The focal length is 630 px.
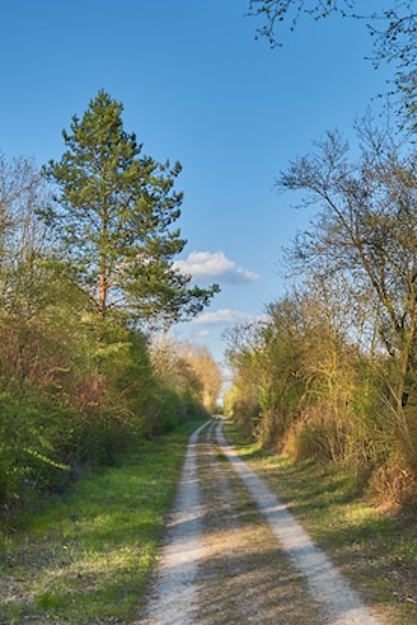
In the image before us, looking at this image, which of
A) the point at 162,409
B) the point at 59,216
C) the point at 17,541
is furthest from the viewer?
the point at 162,409

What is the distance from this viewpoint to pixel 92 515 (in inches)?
497

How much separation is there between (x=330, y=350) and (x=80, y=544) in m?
11.9

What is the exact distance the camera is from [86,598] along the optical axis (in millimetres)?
7564

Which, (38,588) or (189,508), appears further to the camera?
(189,508)

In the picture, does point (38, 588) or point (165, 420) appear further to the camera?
point (165, 420)

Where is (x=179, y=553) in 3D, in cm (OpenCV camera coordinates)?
(-47, 381, 996)

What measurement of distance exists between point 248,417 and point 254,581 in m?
32.7

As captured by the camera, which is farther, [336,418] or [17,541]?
[336,418]

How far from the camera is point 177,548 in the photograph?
1029 centimetres

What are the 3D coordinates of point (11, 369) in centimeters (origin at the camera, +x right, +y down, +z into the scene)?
(-401, 115, 1281)

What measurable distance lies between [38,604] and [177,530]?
476 cm

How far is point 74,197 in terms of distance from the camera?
23527mm

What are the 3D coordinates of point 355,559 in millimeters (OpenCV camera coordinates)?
(2211, 3708, 9441)

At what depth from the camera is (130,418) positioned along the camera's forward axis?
920 inches

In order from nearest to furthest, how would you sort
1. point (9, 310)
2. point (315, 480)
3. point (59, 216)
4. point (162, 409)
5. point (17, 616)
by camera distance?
point (17, 616) < point (9, 310) < point (315, 480) < point (59, 216) < point (162, 409)

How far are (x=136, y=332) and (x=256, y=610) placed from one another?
65.5 ft

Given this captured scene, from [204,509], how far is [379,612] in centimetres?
738

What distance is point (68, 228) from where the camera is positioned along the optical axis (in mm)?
23662

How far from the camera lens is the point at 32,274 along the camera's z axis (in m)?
14.9

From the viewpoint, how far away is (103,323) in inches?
908

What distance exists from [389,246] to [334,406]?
6669 millimetres

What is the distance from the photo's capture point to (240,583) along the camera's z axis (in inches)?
322
